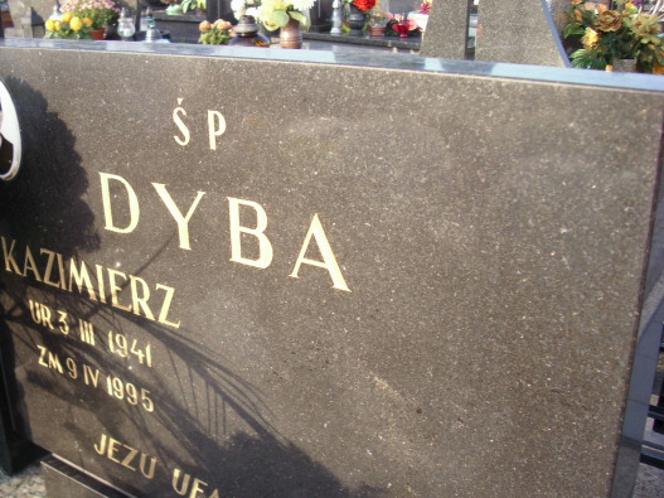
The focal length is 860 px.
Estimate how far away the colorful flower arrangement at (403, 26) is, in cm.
490.0
